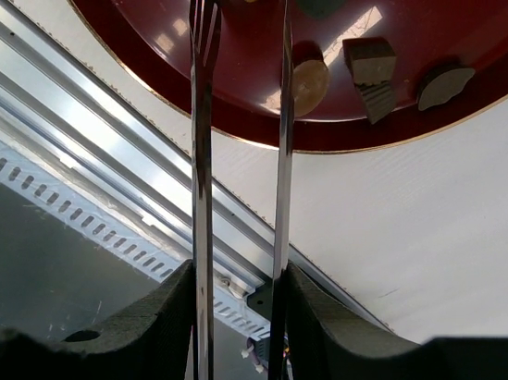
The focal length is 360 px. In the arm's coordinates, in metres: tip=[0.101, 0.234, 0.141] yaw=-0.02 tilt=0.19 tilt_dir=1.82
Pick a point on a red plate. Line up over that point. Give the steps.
Red plate: at (491, 34)
Going straight down, the gripper lands at: (250, 145)
Error right in the picture ≈ 0.134 m
Error up in the picture ≈ 0.063 m
Picture right, in the arm's axes = (cos(yaw), sin(yaw)) = (cos(-0.02), sin(-0.02)) = (1.000, -0.020)
Picture up, in the arm's axes = (-sin(yaw), cos(yaw)) = (0.020, 1.000)
Move = error right × picture right + error up × picture up = 0.134 × (1.000, -0.020) + 0.063 × (0.020, 1.000) = (0.135, 0.060) m
New position = tip + move = (0.101, 0.234) + (0.135, 0.060) = (0.236, 0.294) m
Length of the move = √(0.135² + 0.060²) = 0.148 m
Lined up already (within 0.02 m)? 0.148 ≥ 0.02, so no
